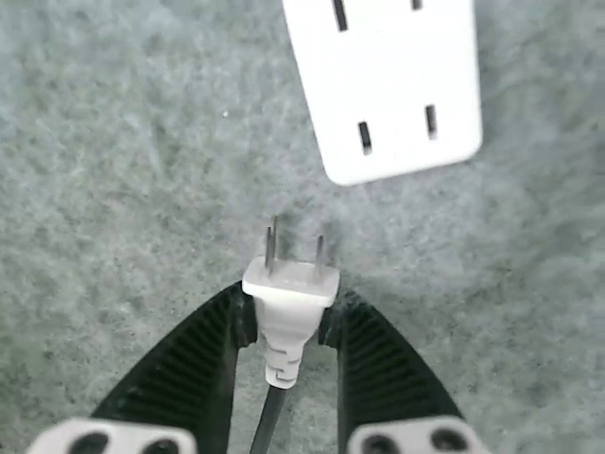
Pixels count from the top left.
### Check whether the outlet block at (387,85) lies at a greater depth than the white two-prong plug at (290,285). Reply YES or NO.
NO

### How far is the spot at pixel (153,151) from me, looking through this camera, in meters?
0.104 meters

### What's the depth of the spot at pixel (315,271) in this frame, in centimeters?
11.1 centimeters

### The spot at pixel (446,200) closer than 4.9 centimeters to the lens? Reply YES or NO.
NO

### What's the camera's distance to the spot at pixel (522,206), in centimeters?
10.3 centimeters

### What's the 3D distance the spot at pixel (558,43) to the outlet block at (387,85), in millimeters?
40 millimeters

